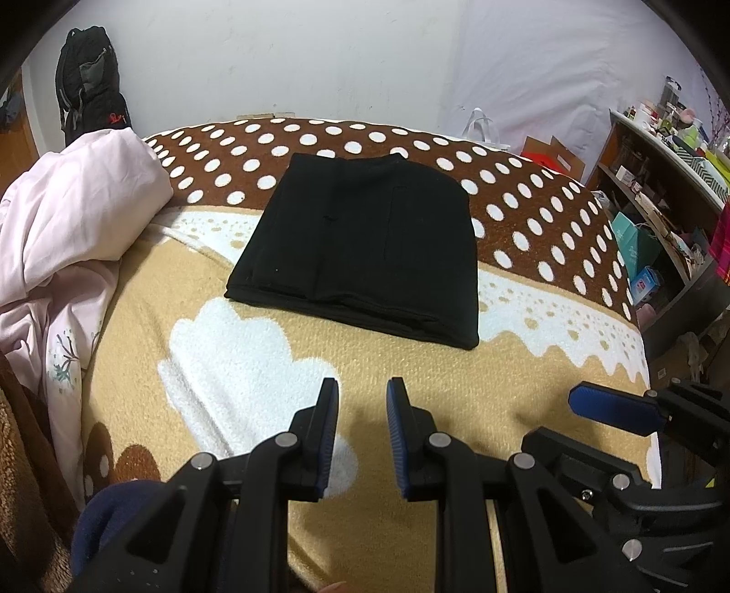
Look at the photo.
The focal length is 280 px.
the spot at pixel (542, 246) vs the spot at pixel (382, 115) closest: The spot at pixel (542, 246).
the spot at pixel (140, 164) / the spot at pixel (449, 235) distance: 0.343 m.
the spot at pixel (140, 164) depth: 0.203 m.
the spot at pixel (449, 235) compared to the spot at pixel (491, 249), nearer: The spot at pixel (449, 235).
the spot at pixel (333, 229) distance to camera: 0.257 m.
